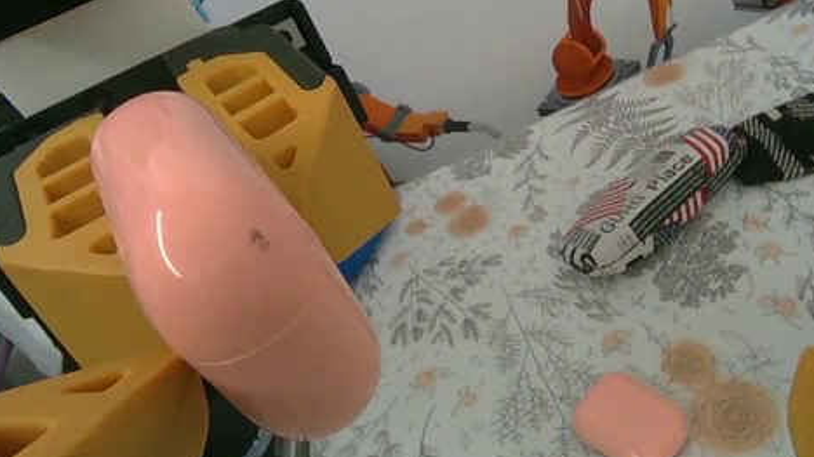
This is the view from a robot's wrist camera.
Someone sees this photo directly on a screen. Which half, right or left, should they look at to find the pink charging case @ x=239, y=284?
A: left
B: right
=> A
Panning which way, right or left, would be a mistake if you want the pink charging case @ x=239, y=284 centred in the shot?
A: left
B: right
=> B
